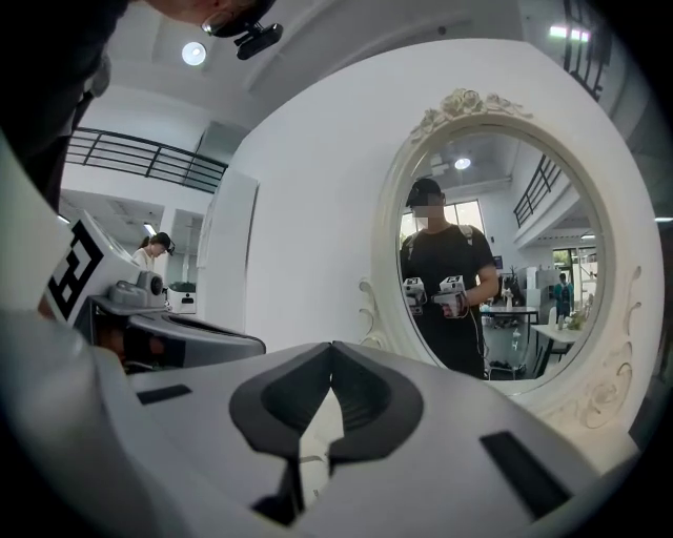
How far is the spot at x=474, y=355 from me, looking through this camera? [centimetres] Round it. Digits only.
22
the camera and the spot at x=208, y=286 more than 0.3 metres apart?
yep
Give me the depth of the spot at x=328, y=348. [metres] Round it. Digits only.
0.10
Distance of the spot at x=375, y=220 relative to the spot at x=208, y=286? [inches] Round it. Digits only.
37
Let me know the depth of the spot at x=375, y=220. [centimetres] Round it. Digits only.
35
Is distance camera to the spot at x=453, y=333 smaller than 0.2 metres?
nope
